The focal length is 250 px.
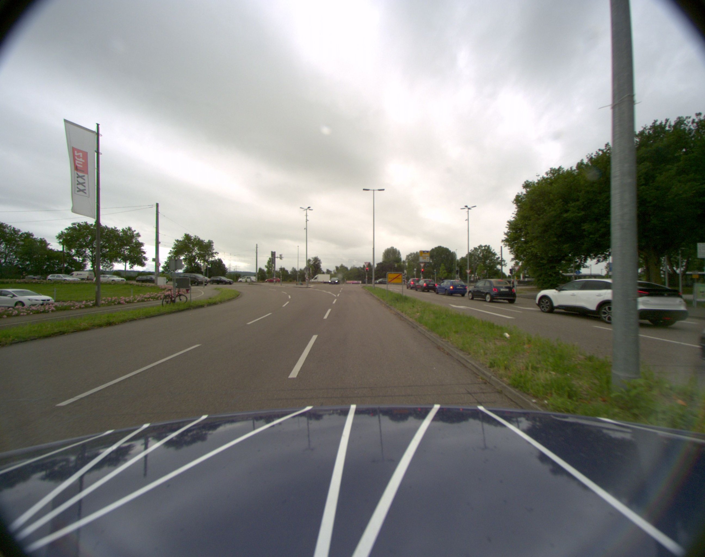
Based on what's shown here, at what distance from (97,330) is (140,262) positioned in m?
86.8

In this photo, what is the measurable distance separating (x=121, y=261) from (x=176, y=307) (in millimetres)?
87480

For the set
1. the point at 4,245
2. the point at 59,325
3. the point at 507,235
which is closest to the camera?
the point at 59,325

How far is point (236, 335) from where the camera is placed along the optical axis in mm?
8004

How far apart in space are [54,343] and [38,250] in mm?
106554

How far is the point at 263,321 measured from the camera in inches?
407

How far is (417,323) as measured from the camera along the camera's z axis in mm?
7770

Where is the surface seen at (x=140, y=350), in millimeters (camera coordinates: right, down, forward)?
(-5538, 1786, 6429)

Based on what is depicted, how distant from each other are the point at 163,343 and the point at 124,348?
0.89 meters

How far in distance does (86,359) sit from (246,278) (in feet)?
229

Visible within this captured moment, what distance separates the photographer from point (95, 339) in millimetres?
7851

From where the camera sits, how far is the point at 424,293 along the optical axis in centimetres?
2553

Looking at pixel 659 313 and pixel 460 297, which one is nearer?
pixel 659 313

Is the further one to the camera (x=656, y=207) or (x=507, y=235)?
(x=507, y=235)

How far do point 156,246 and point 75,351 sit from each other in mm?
36490

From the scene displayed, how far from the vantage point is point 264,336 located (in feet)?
24.9

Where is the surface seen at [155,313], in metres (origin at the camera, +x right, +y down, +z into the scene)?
(-9.99, 1.61, 12.47)

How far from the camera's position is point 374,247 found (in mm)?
30011

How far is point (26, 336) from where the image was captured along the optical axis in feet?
25.1

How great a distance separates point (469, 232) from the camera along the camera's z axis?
43539 mm

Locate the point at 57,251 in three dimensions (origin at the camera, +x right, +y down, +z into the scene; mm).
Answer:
(-91668, -9082, 76552)

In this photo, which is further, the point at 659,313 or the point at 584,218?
the point at 584,218

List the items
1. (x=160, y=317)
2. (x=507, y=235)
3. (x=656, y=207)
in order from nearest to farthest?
1. (x=160, y=317)
2. (x=656, y=207)
3. (x=507, y=235)
